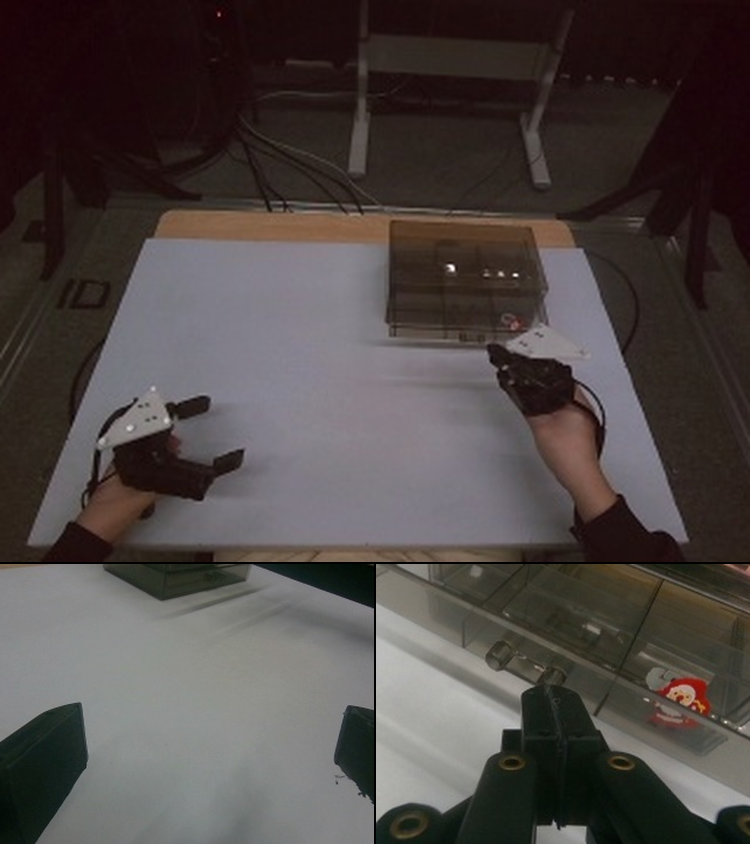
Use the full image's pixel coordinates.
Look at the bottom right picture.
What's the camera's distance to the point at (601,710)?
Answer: The point at (601,710) sits about 145 mm away.
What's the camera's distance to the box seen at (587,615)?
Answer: The box seen at (587,615) sits about 198 mm away.
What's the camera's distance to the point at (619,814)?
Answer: The point at (619,814) sits about 63 mm away.
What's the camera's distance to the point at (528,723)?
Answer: The point at (528,723) sits about 85 mm away.
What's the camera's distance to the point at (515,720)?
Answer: The point at (515,720) sits about 218 mm away.
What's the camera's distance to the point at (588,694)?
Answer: The point at (588,694) sits about 141 mm away.
